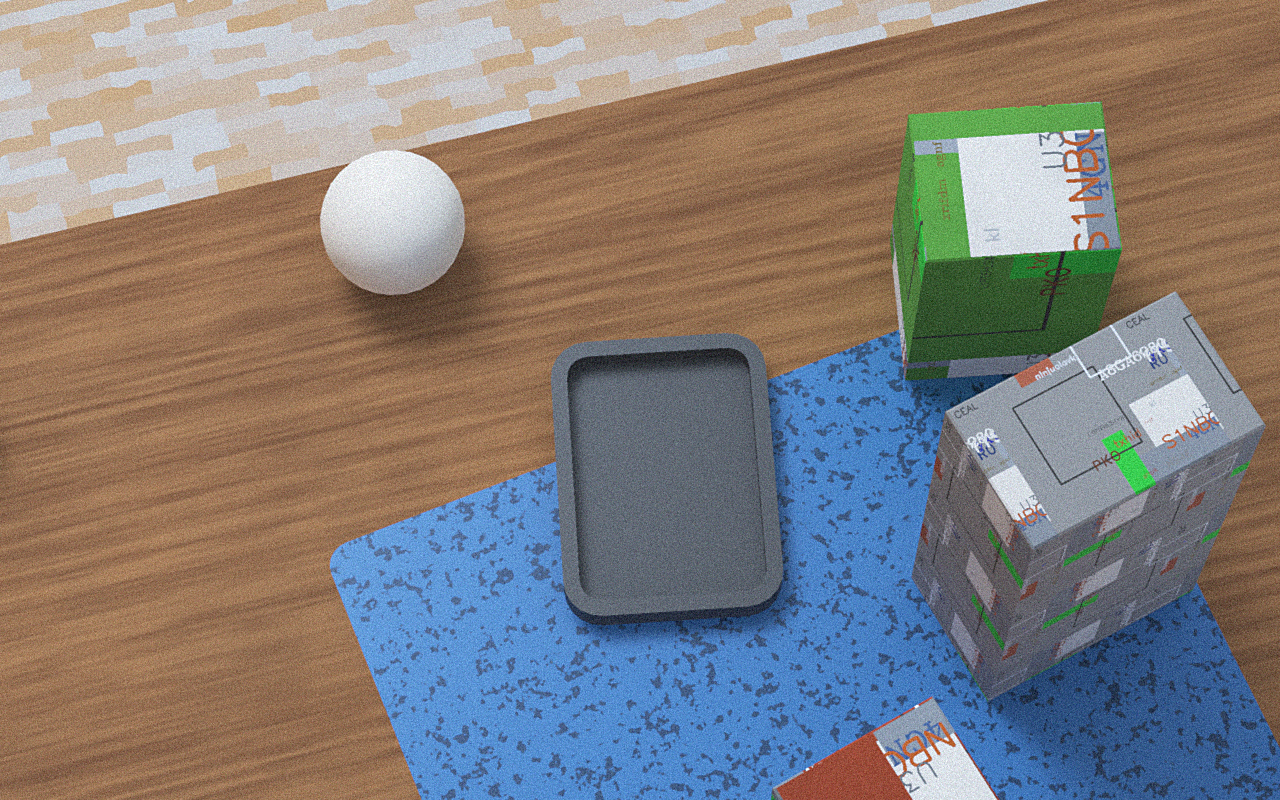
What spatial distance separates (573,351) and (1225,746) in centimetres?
29.3

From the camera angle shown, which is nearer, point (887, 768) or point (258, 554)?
point (887, 768)

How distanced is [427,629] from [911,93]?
30.0cm

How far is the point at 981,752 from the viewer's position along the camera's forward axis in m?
1.27

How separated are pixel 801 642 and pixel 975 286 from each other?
6.06 inches

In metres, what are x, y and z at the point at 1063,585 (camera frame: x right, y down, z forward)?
(0.149, 0.065, 1.185)

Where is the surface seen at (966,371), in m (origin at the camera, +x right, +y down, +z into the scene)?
(0.128, -0.011, 1.326)

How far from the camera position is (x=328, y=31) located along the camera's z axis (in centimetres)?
226.9

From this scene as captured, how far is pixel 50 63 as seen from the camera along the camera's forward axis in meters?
2.26

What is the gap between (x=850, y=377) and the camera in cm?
133.2

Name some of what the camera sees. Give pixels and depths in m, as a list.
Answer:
- ball [392, 222]: 1.299 m

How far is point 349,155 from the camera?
2.23 meters

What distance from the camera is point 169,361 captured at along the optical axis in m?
1.34

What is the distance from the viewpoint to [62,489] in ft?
4.32

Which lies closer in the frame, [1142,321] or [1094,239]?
[1142,321]

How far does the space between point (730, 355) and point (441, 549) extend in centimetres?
13.8

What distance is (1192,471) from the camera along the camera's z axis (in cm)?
114.1

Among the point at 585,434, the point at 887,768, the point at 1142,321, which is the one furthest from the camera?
the point at 585,434
